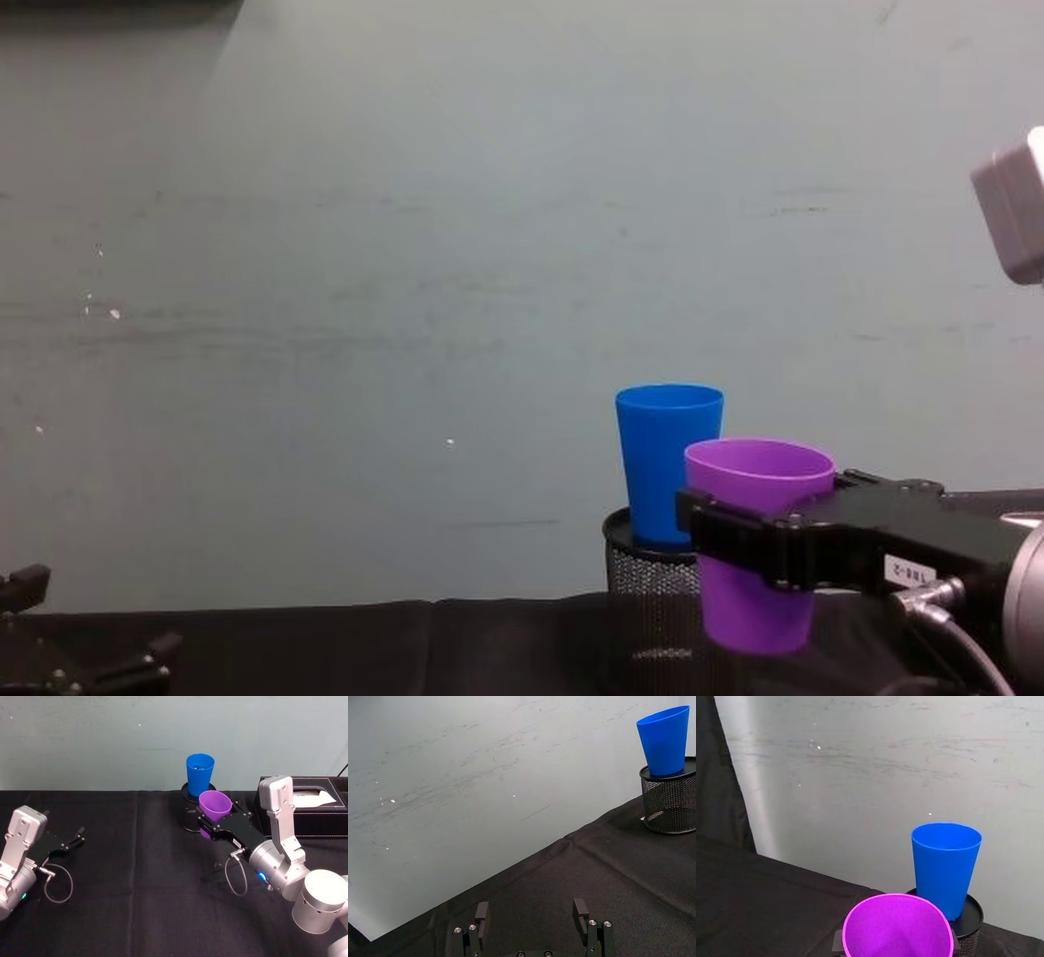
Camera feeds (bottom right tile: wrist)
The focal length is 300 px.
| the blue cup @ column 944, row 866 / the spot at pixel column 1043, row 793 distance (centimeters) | 45 |
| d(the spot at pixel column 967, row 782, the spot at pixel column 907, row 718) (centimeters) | 19 |
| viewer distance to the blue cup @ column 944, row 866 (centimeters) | 25 |
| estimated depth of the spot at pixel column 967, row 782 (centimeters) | 66 |
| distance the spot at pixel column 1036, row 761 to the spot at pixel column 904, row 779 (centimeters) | 28 |
